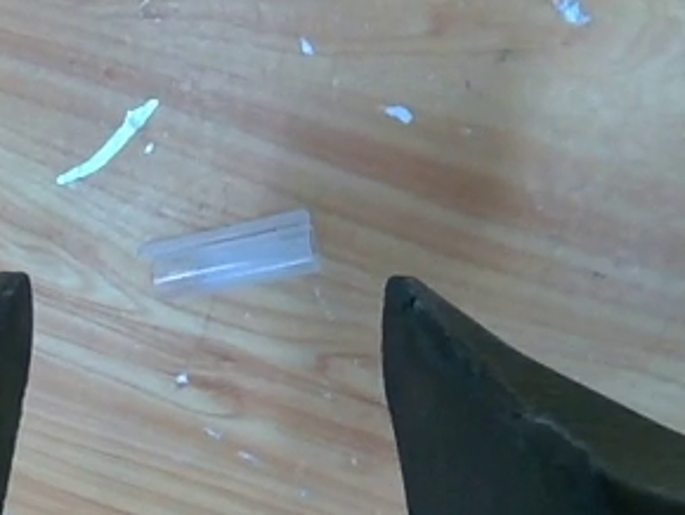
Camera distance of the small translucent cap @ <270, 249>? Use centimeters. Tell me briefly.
The distance from the camera to the small translucent cap @ <270, 249> is 22 centimeters.
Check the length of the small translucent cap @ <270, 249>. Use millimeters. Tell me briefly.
The actual length of the small translucent cap @ <270, 249> is close to 40 millimeters.
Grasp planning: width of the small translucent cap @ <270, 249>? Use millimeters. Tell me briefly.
A gripper closing on the small translucent cap @ <270, 249> needs an opening of about 14 millimeters.
